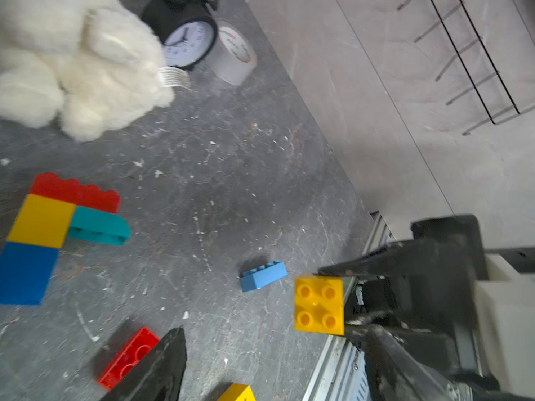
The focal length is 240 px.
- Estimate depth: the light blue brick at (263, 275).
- It's roughly 330 mm from the lens.
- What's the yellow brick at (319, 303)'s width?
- Close to 30 mm.
